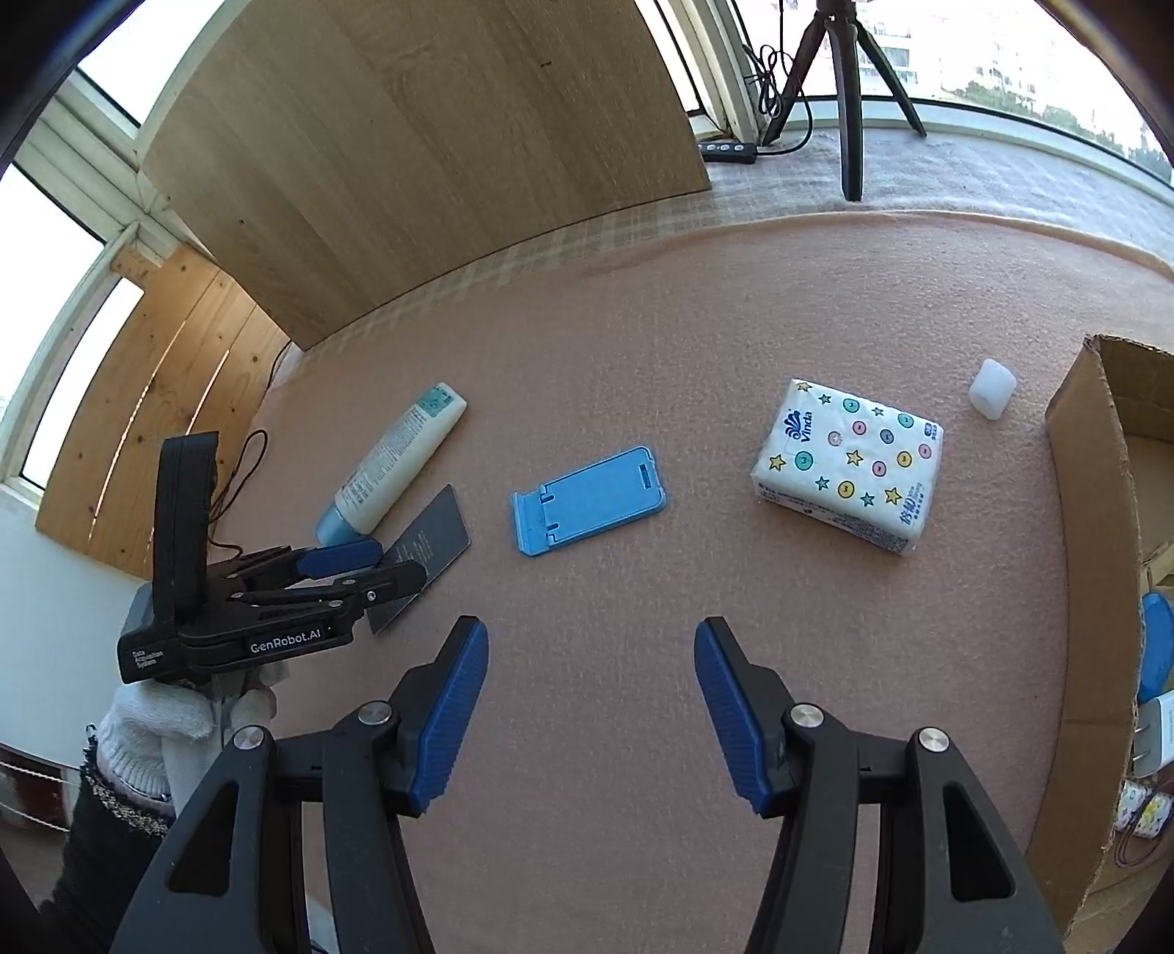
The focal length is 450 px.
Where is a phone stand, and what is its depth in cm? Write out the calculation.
Location: (592, 498)
Edge pixels: (513, 528), (657, 475)
Size in pixels = √((657 - 513)² + (528 - 475)²) = 153 px
Physical size ≈ 7.8 cm
Depth = focal length × physical size / size in pixels = 450 × 7.8 / 153 = 22.9 cm
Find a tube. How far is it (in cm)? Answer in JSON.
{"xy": [398, 456], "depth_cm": 27.7}
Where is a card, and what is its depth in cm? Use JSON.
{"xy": [432, 536], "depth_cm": 26.6}
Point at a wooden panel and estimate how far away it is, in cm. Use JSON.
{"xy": [409, 147], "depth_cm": 27.6}
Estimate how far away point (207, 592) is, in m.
0.154
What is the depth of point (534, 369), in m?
0.284
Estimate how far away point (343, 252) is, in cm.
37.4
